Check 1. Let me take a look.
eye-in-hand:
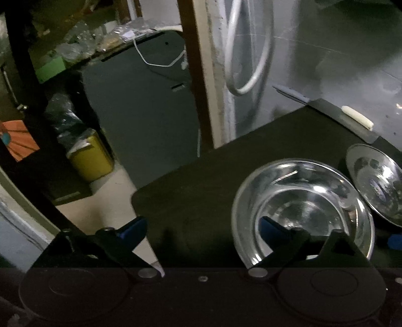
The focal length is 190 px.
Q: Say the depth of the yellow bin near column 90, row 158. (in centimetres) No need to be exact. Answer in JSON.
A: {"value_cm": 122}
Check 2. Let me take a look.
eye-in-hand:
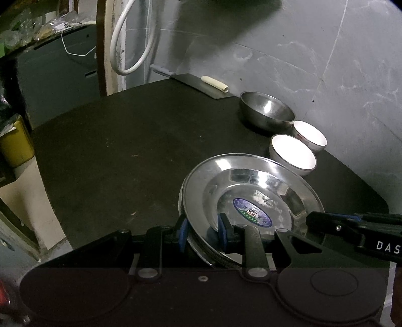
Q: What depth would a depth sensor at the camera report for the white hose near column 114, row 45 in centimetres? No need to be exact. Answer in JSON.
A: {"value_cm": 40}
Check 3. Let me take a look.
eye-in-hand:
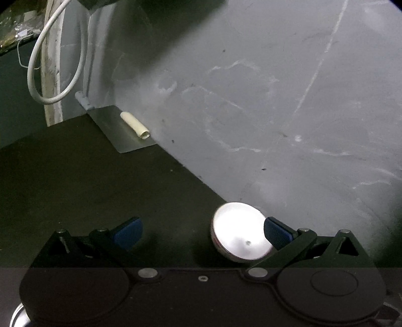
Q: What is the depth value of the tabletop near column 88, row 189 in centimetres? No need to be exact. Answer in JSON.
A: {"value_cm": 24}
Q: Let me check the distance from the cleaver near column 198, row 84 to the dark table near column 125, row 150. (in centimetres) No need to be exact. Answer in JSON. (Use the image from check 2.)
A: {"value_cm": 32}
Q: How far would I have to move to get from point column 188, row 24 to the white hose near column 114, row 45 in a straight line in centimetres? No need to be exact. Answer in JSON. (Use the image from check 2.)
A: {"value_cm": 23}
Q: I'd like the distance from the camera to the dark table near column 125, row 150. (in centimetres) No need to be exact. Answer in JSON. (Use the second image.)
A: {"value_cm": 27}
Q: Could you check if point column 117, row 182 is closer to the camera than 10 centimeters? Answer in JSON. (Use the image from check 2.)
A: {"value": false}
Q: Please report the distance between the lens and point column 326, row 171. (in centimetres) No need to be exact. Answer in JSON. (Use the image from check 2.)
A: {"value_cm": 32}
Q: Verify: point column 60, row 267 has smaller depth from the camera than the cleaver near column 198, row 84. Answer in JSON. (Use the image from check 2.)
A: {"value": true}
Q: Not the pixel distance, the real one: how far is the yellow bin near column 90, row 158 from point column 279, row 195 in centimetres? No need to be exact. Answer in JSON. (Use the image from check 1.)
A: {"value_cm": 138}
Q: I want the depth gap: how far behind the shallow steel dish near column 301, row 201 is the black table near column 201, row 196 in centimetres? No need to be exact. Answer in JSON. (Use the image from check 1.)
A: {"value_cm": 3}
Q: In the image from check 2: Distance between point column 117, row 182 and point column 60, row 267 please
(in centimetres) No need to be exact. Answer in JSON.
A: {"value_cm": 18}
